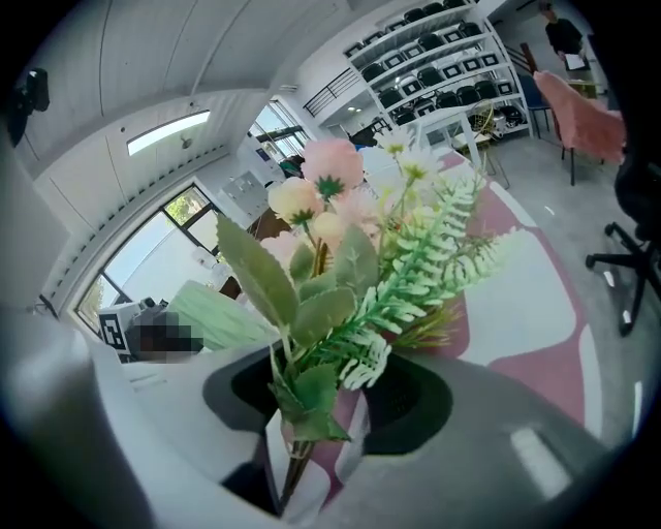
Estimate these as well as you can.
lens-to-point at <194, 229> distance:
272cm
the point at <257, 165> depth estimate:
369cm
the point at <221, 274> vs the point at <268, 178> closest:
the point at <221, 274>
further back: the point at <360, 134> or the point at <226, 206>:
the point at <226, 206>
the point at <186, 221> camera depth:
259cm
